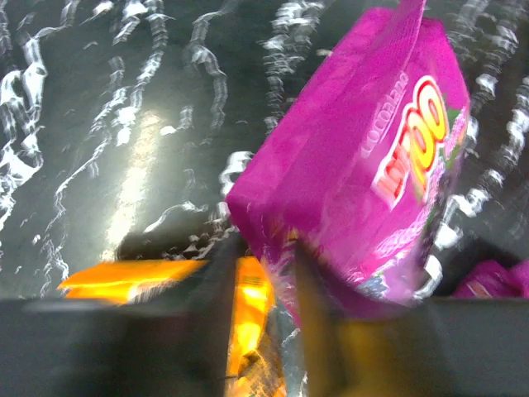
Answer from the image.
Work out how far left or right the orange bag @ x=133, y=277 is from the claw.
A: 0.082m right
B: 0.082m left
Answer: B: 0.082m left
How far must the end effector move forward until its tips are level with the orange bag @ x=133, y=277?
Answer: 0.013m
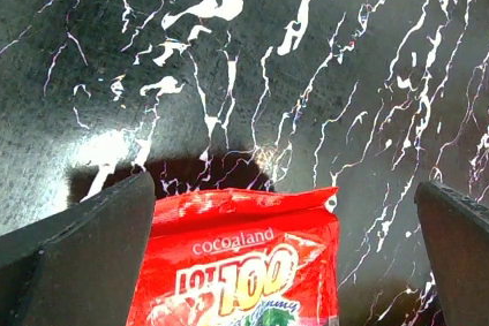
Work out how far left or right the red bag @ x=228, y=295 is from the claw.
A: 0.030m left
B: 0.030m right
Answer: A: 0.030m left
